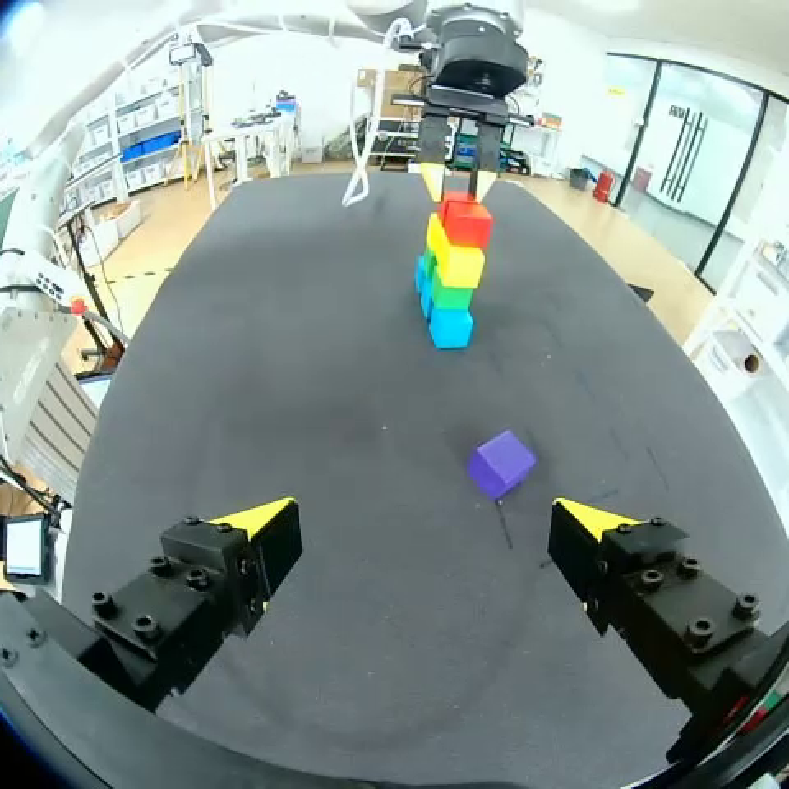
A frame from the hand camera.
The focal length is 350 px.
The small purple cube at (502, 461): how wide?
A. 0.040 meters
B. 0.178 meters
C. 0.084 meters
A.
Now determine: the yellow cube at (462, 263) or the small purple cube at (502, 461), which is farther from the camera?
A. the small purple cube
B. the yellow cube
B.
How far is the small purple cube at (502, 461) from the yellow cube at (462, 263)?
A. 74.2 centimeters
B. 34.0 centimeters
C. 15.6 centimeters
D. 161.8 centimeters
C.
